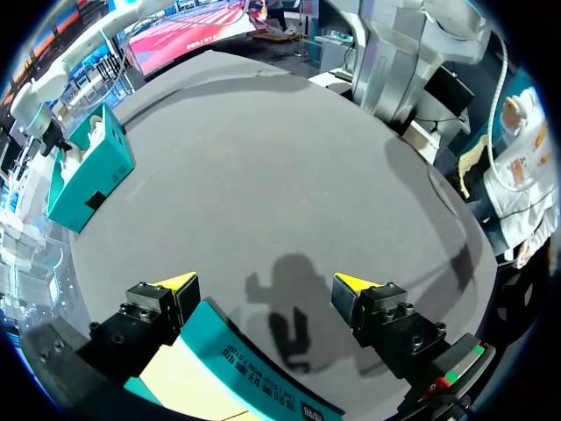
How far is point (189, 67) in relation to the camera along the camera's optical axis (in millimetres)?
638

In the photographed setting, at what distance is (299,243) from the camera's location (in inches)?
12.31

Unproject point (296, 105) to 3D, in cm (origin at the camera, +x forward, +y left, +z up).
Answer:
(45.3, -6.1, 28.8)

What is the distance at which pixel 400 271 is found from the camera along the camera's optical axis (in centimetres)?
28.1

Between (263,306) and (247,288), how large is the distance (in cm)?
3.9

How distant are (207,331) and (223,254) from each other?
0.459 feet

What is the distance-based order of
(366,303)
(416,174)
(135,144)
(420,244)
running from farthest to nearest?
(135,144) → (416,174) → (420,244) → (366,303)

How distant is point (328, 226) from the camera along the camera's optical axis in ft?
1.057

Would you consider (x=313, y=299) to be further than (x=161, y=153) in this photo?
No

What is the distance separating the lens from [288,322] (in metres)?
0.262

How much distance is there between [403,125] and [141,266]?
118.2 cm

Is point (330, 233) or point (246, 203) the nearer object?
point (330, 233)

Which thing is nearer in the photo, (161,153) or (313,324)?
(313,324)

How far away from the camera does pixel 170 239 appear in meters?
0.320

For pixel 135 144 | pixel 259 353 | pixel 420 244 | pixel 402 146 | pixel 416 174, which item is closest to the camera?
pixel 259 353

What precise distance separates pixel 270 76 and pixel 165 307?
0.690 metres

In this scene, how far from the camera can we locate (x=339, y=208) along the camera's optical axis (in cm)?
33.5

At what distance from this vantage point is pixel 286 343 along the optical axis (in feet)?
0.810

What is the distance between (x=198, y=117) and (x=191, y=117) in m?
0.026

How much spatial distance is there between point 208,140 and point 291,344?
464 mm

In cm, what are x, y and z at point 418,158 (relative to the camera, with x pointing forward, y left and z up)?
(38.0, -39.3, 14.1)

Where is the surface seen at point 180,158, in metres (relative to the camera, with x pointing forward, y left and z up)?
(0.396, 0.229, 0.125)

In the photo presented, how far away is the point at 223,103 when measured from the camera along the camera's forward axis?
47.3 cm
